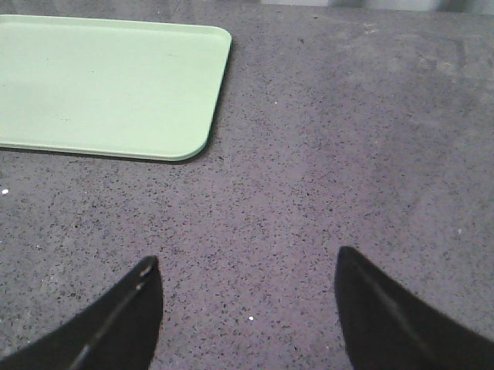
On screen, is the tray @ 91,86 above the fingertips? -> Yes
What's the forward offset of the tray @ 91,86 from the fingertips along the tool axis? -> 15.2 inches
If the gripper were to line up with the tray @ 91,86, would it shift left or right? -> Left
